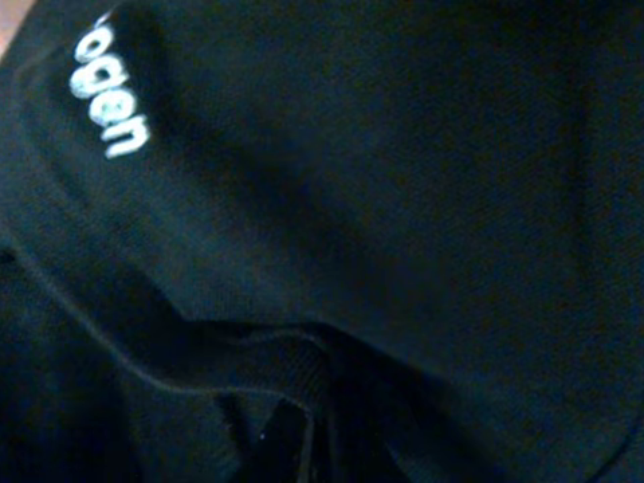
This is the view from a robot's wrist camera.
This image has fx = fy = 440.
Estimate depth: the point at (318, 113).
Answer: About 0.096 metres
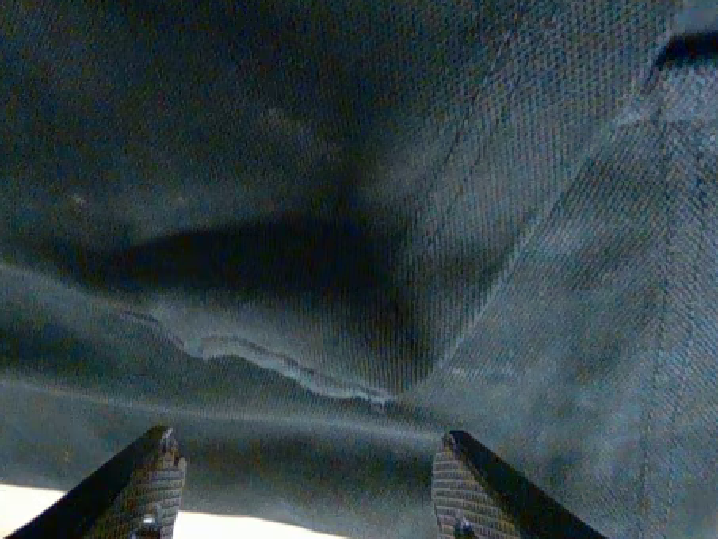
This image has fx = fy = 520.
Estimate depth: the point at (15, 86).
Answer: About 0.098 metres
